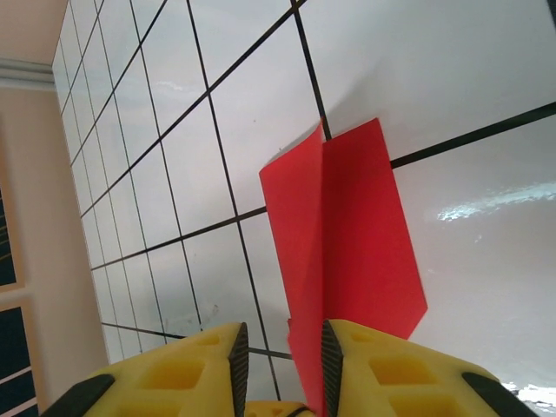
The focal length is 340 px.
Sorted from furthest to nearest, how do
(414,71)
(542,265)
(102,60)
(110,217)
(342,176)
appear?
1. (110,217)
2. (102,60)
3. (342,176)
4. (414,71)
5. (542,265)

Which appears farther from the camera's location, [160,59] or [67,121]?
[67,121]

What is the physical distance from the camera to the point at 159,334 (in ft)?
1.34

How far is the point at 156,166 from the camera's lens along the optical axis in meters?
0.35

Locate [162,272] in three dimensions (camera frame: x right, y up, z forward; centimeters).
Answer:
(-12.8, -6.6, 37.8)

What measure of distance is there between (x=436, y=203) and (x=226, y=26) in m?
0.18

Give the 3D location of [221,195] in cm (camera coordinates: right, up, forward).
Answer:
(-4.4, 1.3, 26.8)

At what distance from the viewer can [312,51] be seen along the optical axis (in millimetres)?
182

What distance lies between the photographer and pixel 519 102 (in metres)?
0.12

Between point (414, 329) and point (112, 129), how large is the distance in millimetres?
425

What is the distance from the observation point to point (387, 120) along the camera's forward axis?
15.5cm

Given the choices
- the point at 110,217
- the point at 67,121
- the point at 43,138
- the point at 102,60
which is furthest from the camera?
the point at 43,138

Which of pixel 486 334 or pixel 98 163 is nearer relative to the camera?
pixel 486 334

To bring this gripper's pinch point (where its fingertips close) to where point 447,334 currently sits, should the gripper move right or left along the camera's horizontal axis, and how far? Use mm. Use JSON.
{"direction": "right", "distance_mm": 72}

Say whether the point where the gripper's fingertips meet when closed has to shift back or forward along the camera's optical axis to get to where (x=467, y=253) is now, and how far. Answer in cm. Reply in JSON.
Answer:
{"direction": "forward", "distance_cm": 4.4}

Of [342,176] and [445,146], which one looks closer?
[445,146]

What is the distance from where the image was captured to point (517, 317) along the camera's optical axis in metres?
0.13

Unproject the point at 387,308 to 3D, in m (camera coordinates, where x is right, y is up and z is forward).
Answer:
(0.054, -0.047, 0.168)

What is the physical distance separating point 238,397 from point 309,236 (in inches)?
5.08

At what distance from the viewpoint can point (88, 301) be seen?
64.8cm

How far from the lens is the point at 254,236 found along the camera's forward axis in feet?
0.79

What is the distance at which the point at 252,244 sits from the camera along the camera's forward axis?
246 millimetres

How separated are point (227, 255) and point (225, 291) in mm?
32

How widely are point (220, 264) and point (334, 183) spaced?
0.458ft

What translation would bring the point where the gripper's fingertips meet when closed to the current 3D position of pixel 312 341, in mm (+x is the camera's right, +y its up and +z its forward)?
(19, -46, 118)

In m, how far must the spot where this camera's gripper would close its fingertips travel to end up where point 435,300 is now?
0.09

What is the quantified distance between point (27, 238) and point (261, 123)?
1.986 ft
